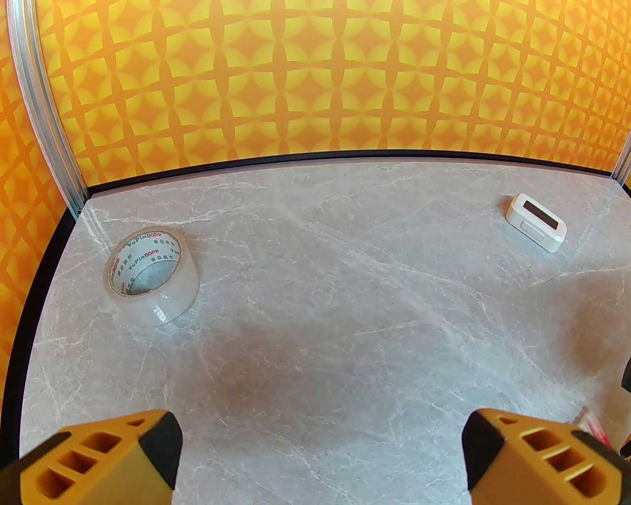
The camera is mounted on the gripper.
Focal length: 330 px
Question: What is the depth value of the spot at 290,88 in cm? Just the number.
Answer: 39.5

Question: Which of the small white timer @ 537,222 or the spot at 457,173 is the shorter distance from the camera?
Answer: small white timer @ 537,222

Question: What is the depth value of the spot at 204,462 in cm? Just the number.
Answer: 20.9

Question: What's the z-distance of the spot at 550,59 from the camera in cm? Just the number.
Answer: 34.8

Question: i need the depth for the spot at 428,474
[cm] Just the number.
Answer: 20.3

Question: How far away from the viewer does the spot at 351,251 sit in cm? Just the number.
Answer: 34.4

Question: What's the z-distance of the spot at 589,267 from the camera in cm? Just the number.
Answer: 33.1

